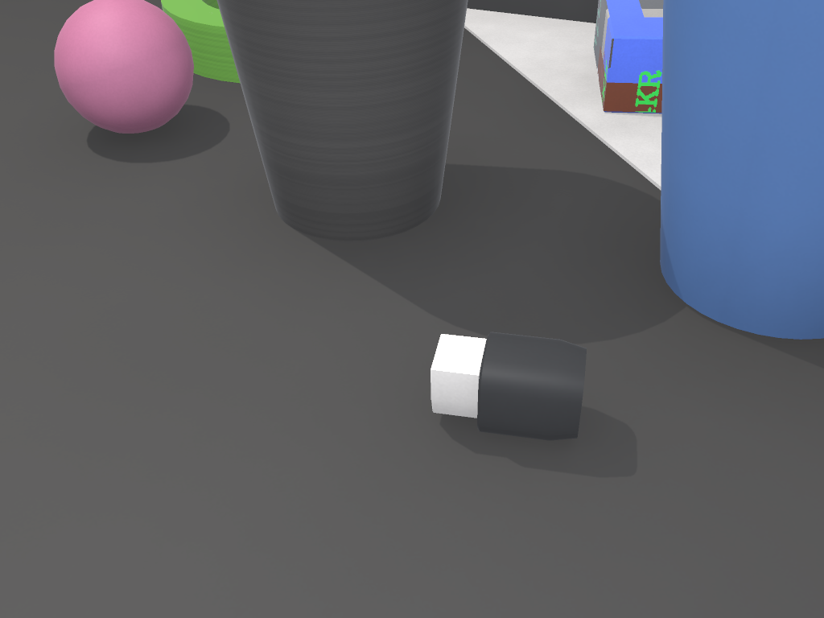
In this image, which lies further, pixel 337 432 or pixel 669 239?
pixel 669 239

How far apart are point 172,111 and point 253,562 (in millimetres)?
203

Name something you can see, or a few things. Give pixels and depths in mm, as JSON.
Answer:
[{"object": "ball", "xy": [124, 65], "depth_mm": 300}]

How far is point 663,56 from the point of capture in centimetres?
21.5

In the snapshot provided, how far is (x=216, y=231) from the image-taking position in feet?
0.900

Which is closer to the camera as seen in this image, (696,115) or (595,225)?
(696,115)

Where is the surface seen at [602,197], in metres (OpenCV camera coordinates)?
(0.063, -0.037, 0.286)

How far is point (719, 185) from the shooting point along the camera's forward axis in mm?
205

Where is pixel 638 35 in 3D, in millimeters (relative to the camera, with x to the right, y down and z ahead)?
(83, -101, 318)

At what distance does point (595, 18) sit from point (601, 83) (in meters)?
0.087

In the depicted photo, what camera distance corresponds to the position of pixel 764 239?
0.673 feet

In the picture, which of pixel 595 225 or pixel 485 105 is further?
pixel 485 105

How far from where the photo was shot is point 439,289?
24.6cm

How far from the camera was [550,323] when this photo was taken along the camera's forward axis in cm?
23.2

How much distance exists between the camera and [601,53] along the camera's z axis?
1.162 feet

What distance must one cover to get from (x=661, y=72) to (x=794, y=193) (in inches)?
5.70

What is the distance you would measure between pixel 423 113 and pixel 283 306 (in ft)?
0.223

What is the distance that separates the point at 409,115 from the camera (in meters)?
0.243
